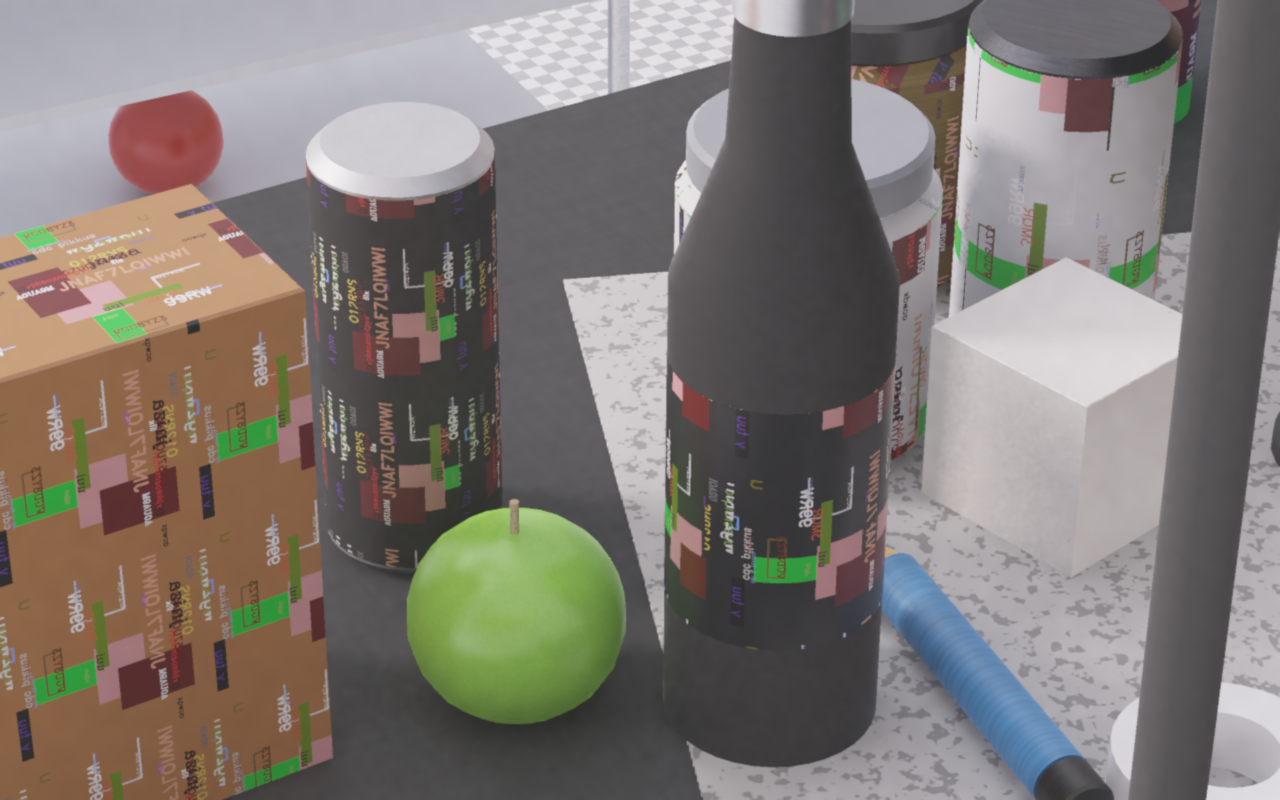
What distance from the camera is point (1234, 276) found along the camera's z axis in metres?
0.451

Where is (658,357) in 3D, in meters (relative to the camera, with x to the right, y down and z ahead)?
(0.006, -0.014, 1.059)

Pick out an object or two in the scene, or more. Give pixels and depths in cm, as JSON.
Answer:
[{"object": "marker", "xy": [985, 686], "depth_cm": 88.5}]

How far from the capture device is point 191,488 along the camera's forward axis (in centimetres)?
81.3

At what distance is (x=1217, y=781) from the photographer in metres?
0.877

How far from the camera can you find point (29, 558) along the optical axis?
79.6 centimetres

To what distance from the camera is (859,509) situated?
0.844m

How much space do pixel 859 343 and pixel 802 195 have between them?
4.3 centimetres

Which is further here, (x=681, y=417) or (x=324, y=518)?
(x=324, y=518)

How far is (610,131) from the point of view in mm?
1194

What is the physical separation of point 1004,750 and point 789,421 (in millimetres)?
120

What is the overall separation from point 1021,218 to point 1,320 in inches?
13.80

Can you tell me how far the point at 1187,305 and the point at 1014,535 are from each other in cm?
51.3

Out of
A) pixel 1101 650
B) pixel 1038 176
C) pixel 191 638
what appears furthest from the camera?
pixel 1038 176

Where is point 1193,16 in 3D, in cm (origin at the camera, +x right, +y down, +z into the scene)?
(20.3, -14.1, 118.2)

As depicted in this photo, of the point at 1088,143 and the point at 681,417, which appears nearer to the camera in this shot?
the point at 681,417

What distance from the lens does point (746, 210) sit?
80.2 centimetres

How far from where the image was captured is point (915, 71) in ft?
3.417
